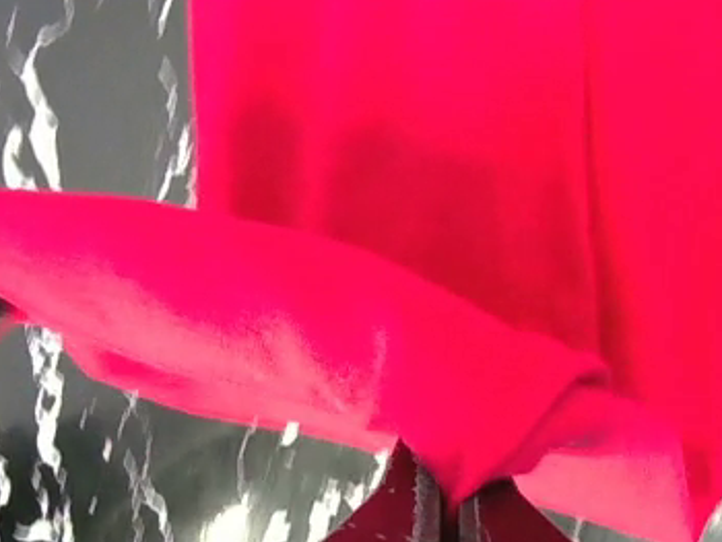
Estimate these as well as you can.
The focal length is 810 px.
Is distance camera to the spot at pixel <248, 534> smaller than 500 mm? yes
How much more remote from the camera is the spot at pixel <254, 532> than the spot at pixel <423, 11>? In millimeters, please. approx. 92 mm
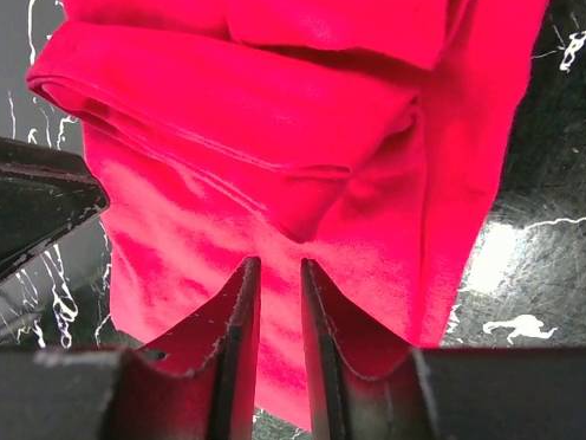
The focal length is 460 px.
Is distance camera to the spot at pixel <101, 0> smaller than 400 mm? yes
